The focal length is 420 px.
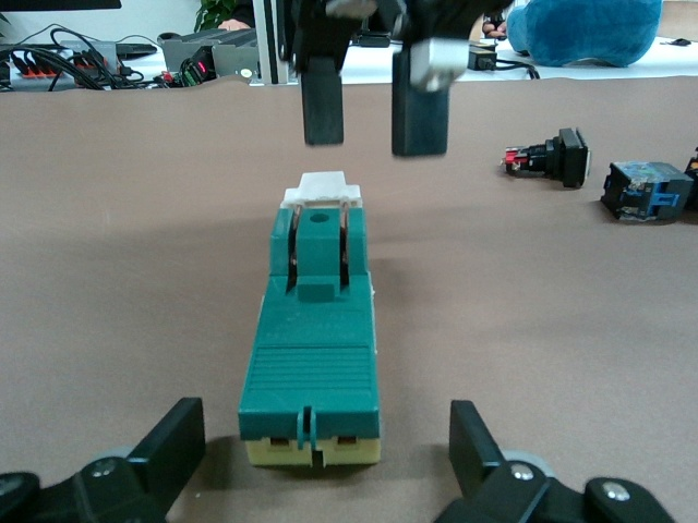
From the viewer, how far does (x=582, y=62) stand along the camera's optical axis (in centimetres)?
88.0

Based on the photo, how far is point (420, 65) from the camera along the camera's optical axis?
0.547 feet

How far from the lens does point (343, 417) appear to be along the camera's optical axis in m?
0.13

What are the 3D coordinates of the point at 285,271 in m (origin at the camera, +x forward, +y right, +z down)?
(0.180, -0.029, 0.002)

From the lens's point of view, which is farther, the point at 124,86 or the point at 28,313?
the point at 124,86

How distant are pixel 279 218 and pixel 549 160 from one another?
250 mm

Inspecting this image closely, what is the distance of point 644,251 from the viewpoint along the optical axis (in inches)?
9.99

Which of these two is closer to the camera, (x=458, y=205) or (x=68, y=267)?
(x=68, y=267)

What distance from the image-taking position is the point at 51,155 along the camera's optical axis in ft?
1.32

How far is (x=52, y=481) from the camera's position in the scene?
0.14m

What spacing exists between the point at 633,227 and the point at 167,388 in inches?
11.53

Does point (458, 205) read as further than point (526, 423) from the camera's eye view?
Yes

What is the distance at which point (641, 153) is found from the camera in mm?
398

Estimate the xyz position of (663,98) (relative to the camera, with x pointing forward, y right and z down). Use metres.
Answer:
(0.572, 0.425, -0.229)

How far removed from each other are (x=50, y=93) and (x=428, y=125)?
68.0cm

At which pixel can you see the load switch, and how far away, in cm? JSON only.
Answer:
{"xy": [314, 339], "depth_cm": 15.0}

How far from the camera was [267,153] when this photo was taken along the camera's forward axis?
40.3cm

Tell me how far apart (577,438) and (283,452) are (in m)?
0.10
